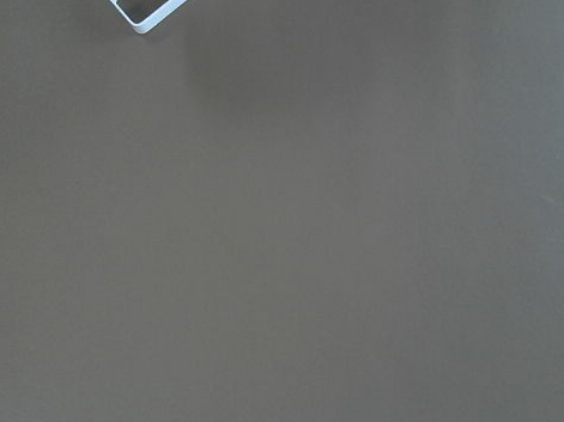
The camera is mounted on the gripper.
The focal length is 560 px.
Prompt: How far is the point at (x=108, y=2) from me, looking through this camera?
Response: Approx. 33.2 cm

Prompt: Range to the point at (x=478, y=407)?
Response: Approx. 35.3 cm

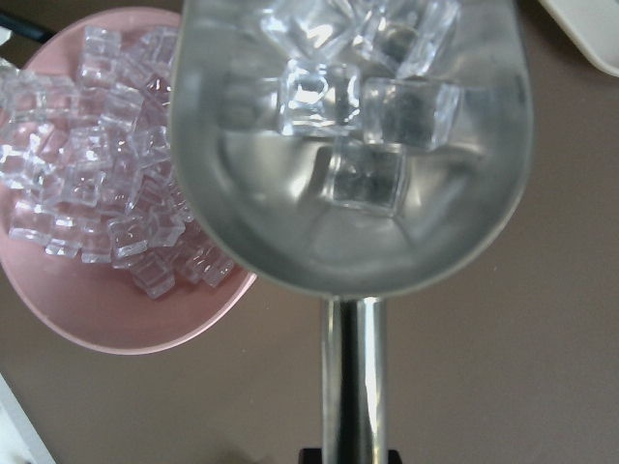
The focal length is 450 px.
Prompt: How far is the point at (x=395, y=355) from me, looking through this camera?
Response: Approx. 31.6 cm

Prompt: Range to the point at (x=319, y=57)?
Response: Approx. 13.5 cm

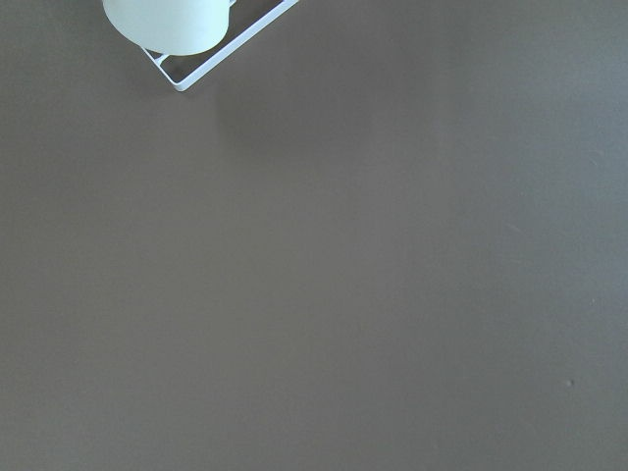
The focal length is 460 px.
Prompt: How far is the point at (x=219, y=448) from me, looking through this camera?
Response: Approx. 33.0 cm

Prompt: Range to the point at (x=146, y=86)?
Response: Approx. 32.9 cm

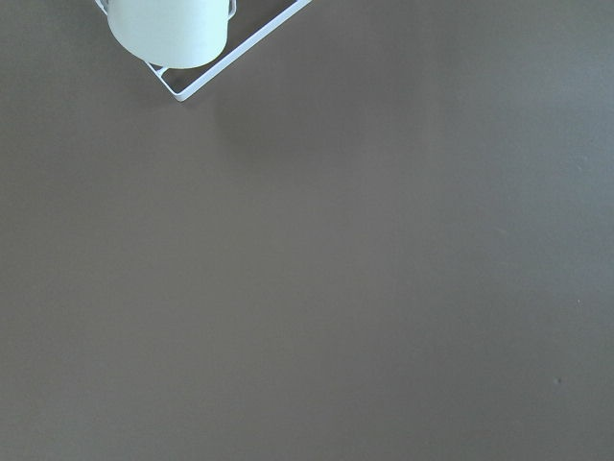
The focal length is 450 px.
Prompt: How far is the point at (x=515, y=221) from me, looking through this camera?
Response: Approx. 37.4 cm

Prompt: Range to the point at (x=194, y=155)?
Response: Approx. 34.0 cm

